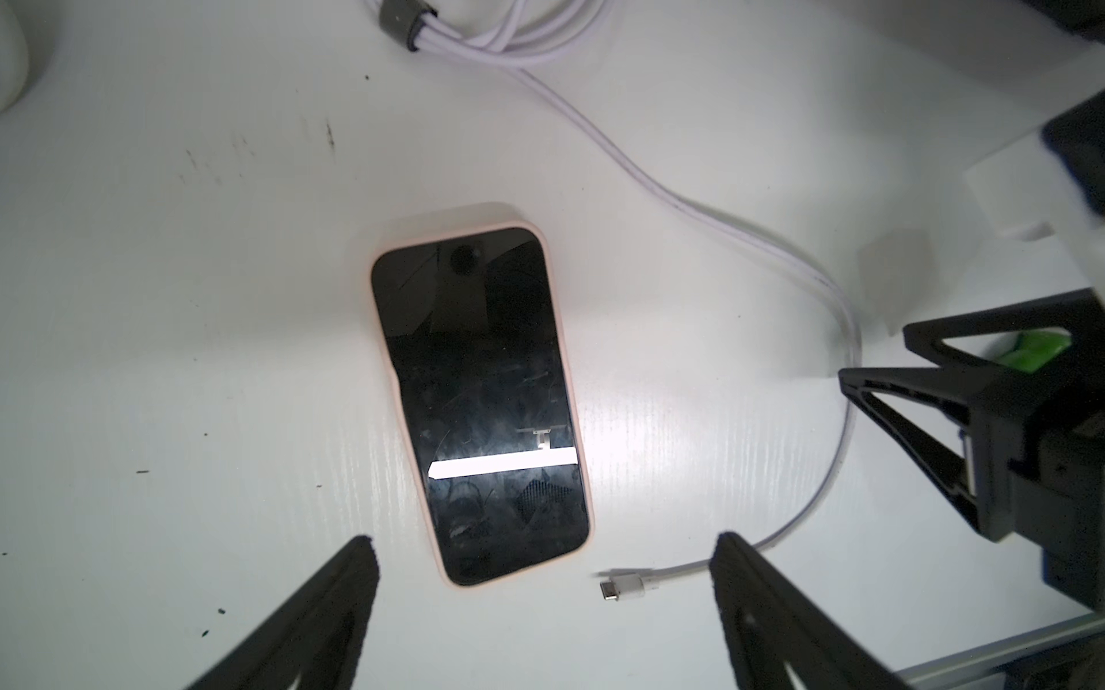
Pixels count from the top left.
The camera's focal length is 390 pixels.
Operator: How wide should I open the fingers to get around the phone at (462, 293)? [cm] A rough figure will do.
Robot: I'd estimate 7 centimetres.
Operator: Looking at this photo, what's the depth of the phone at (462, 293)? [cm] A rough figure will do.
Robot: Around 16 centimetres.
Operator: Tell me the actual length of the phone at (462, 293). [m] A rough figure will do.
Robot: Roughly 0.15 metres at its longest.
